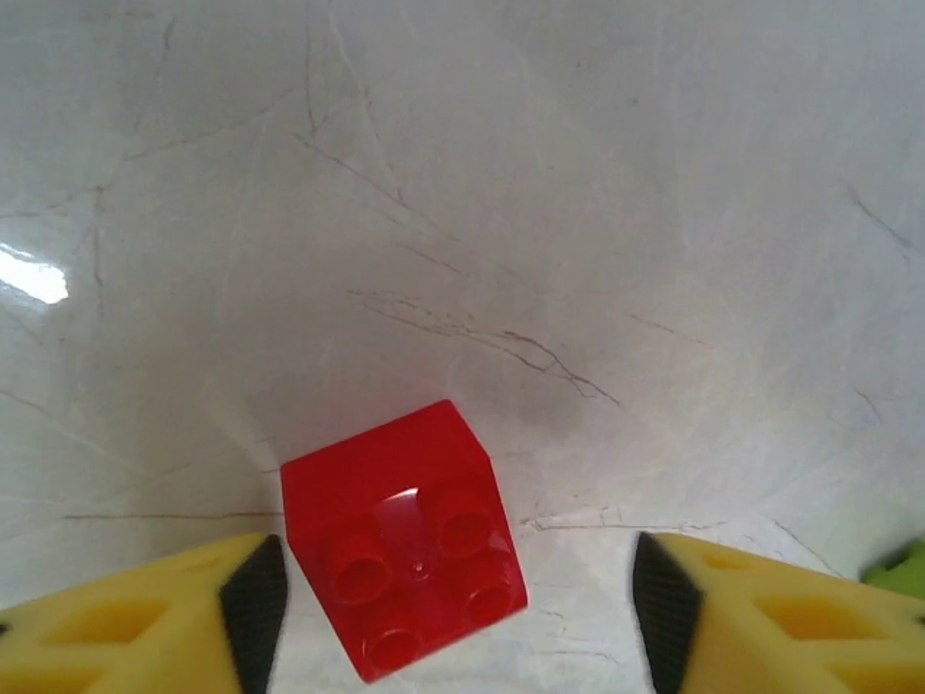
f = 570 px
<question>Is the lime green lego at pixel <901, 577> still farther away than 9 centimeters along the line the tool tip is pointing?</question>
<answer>No</answer>
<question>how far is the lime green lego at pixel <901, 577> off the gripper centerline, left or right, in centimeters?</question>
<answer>It's 13.0 centimeters to the right.</answer>
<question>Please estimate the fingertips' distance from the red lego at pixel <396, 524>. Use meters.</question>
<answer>0.015 meters.</answer>
